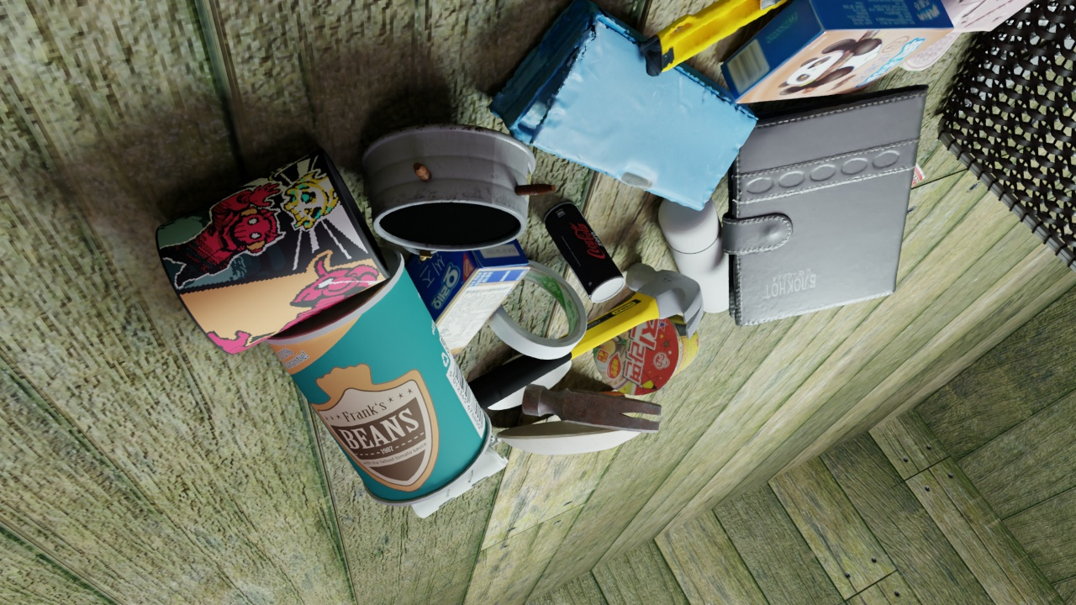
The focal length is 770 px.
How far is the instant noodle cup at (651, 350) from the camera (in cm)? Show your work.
Opposite edges: (603, 381), (697, 333)
Real size across the view ≈ 11.9 cm
Size in the image = √((697 − 603)² + (381 − 333)²) = 106 px
Distance = focal length × real size / size in the image = 770 × 11.9 / 106 = 86.4 cm
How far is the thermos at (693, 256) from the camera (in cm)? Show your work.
Opposite edges: (678, 203), (712, 313)
Real size across the view ≈ 11.3 cm
Size in the image = √((712 − 678)² + (313 − 203)²) = 115 px
Distance = focal length × real size / size in the image = 770 × 11.3 / 115 = 75.7 cm
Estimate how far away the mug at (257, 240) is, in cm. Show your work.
Opposite edges: (177, 296), (358, 206)
Real size across the view ≈ 11.9 cm
Size in the image = √((358 − 177)² + (296 − 206)²) = 202 px
Distance = focal length × real size / size in the image = 770 × 11.9 / 202 = 45.4 cm
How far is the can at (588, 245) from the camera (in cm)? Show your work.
Opposite edges: (553, 206), (613, 297)
Real size across the view ≈ 8.6 cm
Size in the image = √((613 − 553)² + (297 − 206)²) = 109 px
Distance = focal length × real size / size in the image = 770 × 8.6 / 109 = 60.8 cm
